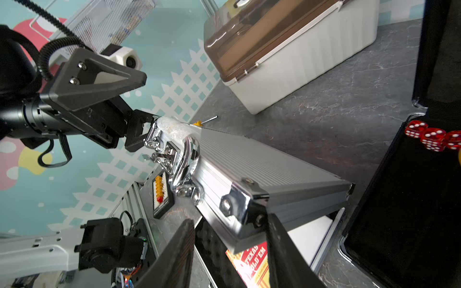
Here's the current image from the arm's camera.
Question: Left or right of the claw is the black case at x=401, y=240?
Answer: Right.

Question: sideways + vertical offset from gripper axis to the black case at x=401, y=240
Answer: 0.194 metres to the right, then 0.087 metres down.

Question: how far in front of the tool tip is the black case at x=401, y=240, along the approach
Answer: 0.053 metres.

